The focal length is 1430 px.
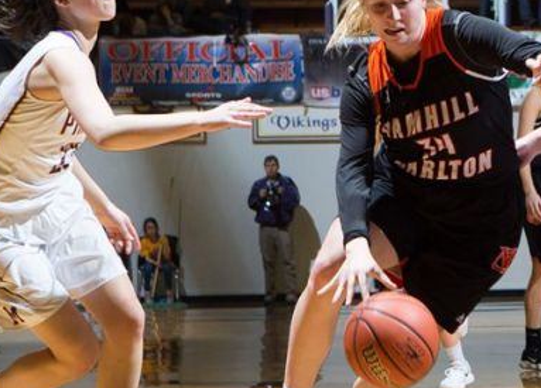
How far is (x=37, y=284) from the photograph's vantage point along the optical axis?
4310mm

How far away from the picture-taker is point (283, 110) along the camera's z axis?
58.0 ft

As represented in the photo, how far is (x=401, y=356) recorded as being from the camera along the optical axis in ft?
12.7

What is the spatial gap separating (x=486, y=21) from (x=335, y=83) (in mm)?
12962

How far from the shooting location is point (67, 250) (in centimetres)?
439

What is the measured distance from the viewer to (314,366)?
444 cm

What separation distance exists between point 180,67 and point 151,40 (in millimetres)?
464

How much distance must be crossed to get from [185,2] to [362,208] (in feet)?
46.0

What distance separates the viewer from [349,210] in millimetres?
4038

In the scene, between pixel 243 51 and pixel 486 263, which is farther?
pixel 243 51

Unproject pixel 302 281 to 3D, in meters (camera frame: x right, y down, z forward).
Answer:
(0.41, 1.10, 17.90)

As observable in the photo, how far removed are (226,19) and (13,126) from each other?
13.1 m

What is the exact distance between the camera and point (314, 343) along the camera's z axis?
438cm

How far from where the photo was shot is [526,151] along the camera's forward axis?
4.41 m

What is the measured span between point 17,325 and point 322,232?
13.6 metres

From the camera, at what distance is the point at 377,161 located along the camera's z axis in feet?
14.5

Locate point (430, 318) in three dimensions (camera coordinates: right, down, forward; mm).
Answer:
(445, 347, 3954)

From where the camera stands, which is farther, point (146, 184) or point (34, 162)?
point (146, 184)

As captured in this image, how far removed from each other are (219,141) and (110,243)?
13154 millimetres

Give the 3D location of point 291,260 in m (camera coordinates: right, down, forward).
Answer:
(0.26, 0.81, 17.41)
